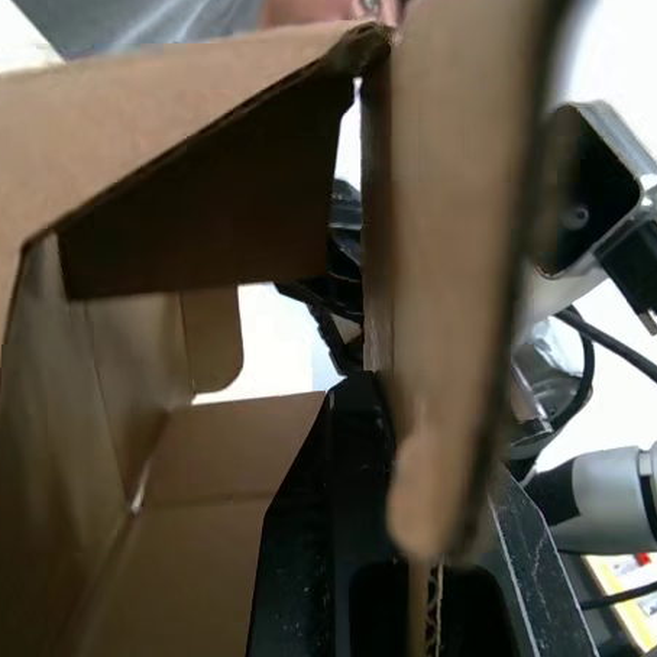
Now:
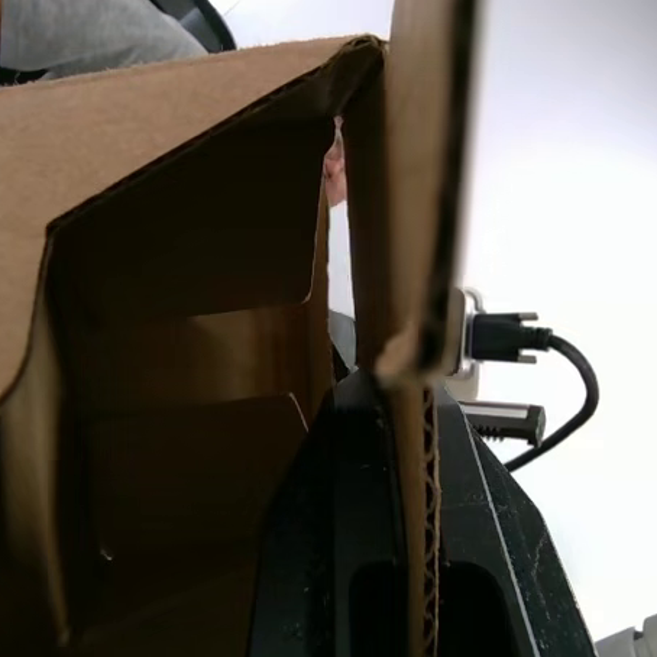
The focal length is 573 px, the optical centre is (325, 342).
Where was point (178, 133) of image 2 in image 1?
on the gripper
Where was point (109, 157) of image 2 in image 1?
on the gripper
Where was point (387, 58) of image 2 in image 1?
on the gripper
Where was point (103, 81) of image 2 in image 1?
on the gripper
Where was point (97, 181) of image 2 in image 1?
on the gripper
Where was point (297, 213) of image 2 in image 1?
on the gripper
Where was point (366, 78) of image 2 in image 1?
on the gripper
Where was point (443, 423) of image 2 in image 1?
on the gripper
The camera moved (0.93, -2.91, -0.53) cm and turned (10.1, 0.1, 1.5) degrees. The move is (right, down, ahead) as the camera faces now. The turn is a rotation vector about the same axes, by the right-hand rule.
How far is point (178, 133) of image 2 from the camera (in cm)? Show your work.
In image 1: it moves with the camera, so can't triangulate
Depth ~ 5.3 cm
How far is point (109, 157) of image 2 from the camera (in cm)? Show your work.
In image 1: it moves with the camera, so can't triangulate
Depth ~ 5.3 cm
